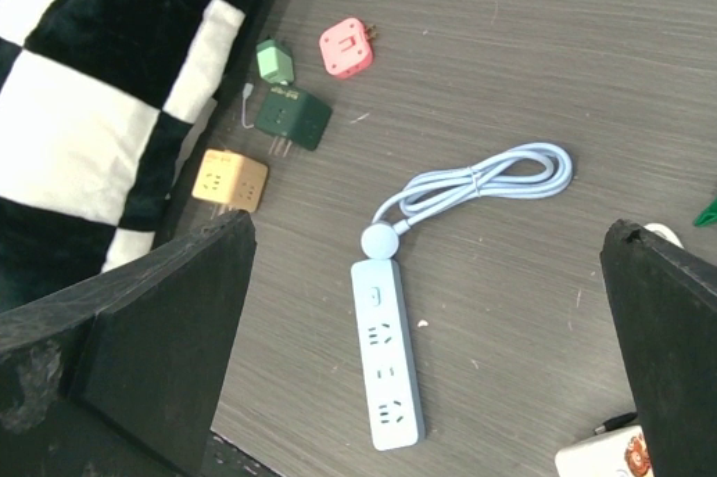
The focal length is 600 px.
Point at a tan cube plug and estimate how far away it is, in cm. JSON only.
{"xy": [230, 180], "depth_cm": 66.2}
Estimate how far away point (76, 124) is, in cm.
61.8
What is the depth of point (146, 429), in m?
0.10
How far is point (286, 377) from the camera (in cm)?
62.7
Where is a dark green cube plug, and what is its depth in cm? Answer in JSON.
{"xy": [291, 115], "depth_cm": 65.6}
